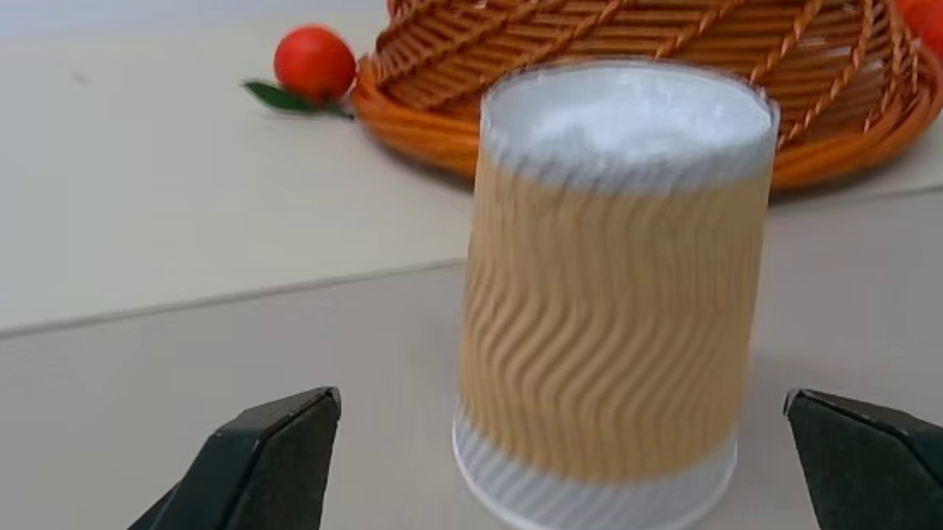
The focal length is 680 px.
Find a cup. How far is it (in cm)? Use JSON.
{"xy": [611, 301], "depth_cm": 11.6}
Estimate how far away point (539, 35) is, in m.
0.255
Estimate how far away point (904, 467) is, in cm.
7.5
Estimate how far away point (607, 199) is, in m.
0.107
